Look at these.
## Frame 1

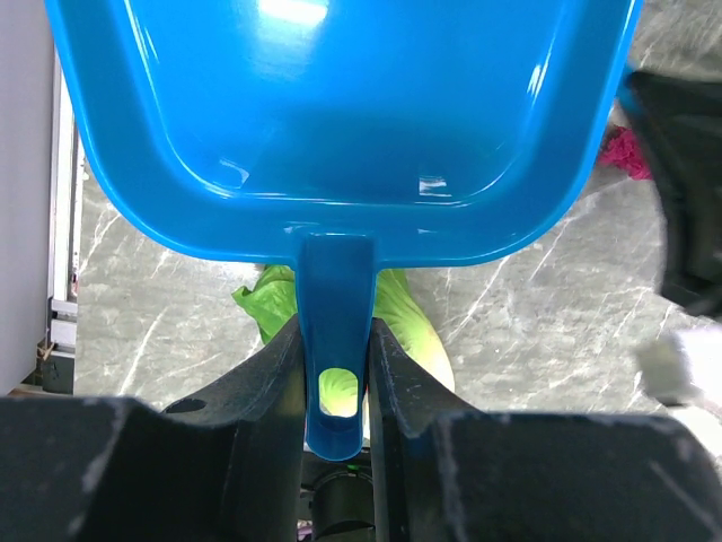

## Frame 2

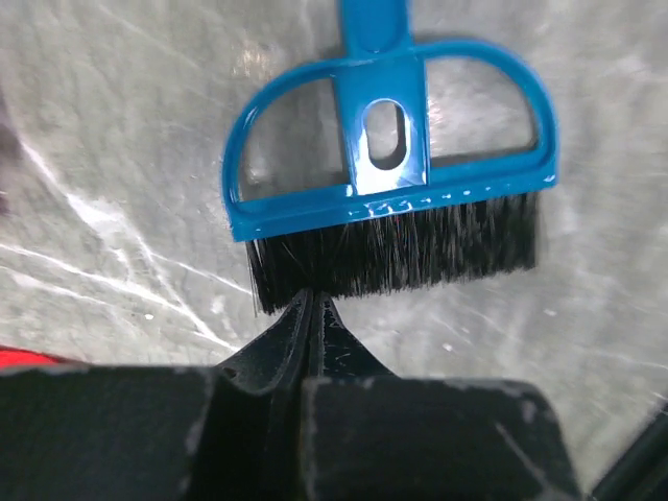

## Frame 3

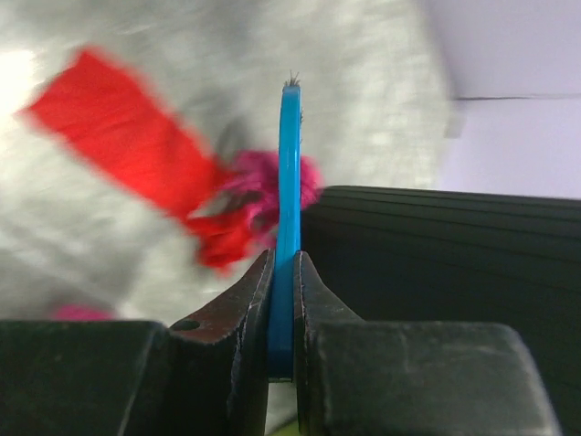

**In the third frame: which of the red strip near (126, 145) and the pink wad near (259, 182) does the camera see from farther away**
the pink wad

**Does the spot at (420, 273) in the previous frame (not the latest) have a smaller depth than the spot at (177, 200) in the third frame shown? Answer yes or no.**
yes

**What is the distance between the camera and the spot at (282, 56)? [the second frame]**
0.120 meters

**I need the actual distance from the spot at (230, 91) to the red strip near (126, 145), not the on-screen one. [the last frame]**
0.077 meters

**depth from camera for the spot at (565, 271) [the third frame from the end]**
0.380 meters

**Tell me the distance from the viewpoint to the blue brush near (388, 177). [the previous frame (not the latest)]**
0.131 meters

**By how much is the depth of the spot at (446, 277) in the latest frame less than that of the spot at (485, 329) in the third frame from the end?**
0.202 meters

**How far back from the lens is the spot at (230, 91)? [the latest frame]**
0.229 meters

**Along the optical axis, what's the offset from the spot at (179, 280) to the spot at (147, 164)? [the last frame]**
-0.030 meters

